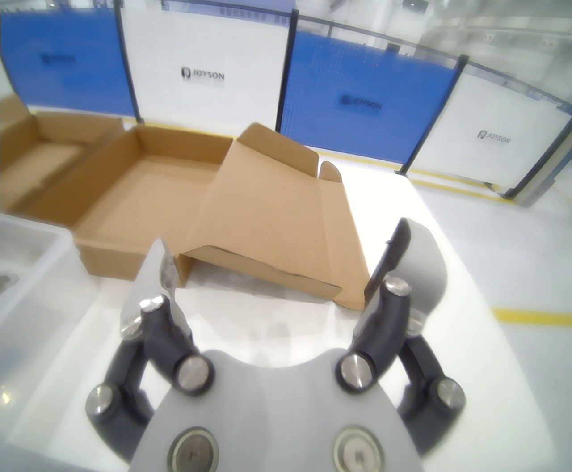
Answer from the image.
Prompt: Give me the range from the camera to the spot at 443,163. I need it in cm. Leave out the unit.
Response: 246.0

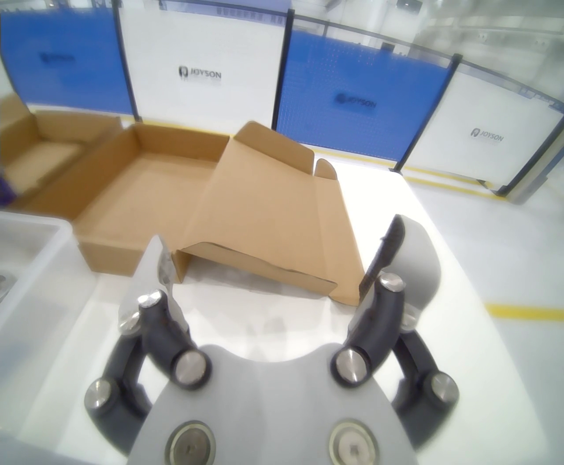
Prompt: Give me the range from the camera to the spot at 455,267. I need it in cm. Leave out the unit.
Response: 37.4

